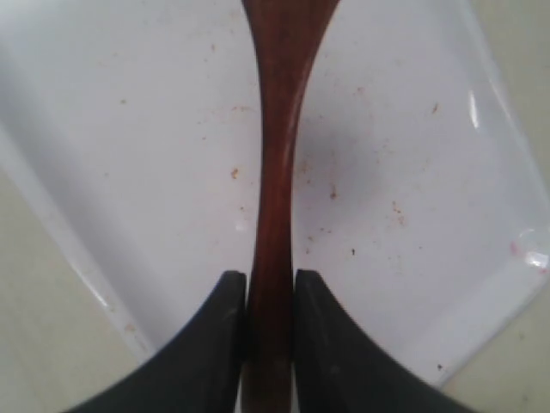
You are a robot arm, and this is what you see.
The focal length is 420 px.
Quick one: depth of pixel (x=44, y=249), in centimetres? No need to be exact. 14cm
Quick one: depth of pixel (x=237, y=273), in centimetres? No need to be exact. 11cm
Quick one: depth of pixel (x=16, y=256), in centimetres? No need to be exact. 14cm
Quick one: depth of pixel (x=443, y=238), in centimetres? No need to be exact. 20cm
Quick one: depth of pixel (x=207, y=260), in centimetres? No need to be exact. 16cm
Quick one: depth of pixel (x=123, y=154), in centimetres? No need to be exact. 15cm
